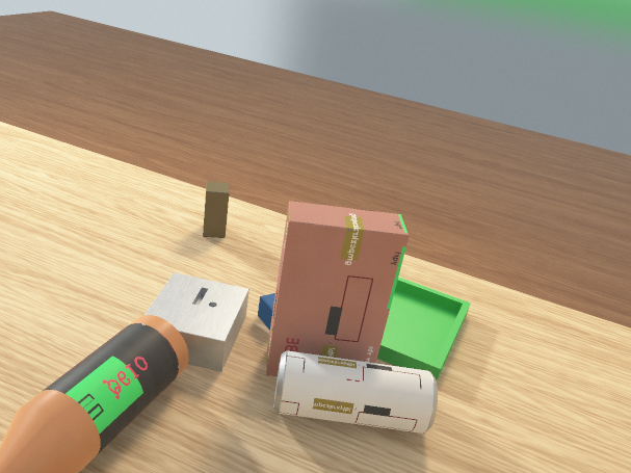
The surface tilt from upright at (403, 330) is 90°.
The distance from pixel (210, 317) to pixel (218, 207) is 8.7 in.
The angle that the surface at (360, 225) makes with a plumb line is 88°.
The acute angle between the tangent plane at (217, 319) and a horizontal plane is 0°.
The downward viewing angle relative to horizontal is 28°.
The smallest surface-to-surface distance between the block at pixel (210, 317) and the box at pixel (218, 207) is 5.8 in.
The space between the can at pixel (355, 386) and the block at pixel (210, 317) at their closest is 2.0 in.
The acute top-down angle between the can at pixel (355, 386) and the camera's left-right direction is 1°.
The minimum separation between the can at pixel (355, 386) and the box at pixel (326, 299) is 0.3 in.
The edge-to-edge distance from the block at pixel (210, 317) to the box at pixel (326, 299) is 1.3 in.
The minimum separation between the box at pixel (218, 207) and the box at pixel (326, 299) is 8.8 in.
